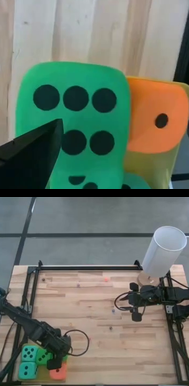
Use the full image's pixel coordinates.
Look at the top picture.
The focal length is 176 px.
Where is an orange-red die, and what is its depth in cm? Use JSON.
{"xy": [158, 122], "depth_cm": 18.7}
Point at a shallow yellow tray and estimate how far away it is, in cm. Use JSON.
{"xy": [157, 164], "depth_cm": 25.7}
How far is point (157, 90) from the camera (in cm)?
17.9
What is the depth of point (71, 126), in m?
0.15
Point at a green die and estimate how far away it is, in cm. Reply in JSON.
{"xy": [72, 122], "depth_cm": 15.3}
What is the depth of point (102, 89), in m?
0.15
